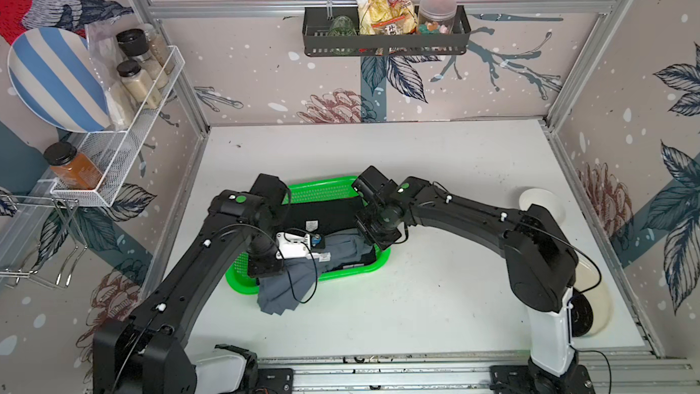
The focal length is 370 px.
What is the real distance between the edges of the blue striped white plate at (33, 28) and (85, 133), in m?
0.200
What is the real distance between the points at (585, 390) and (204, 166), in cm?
110.9
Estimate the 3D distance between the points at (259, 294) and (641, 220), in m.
0.911
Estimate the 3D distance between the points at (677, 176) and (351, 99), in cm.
86.5
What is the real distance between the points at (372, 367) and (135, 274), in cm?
62.3
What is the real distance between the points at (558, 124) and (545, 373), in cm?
84.6
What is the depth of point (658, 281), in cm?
84.9
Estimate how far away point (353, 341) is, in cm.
81.3
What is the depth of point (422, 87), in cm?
121.7
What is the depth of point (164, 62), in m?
0.867
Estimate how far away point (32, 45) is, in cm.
65.2
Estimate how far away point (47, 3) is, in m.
0.684
